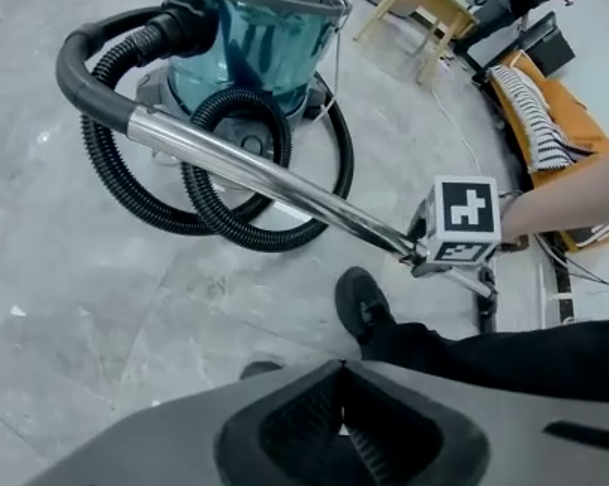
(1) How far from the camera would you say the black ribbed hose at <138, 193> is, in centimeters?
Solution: It's roughly 26.9 cm from the lens.
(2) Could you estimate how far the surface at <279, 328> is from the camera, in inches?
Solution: 15.6 in.
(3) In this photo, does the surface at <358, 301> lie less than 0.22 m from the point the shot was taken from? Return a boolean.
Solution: False
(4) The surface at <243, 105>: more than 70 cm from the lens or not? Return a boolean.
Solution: False
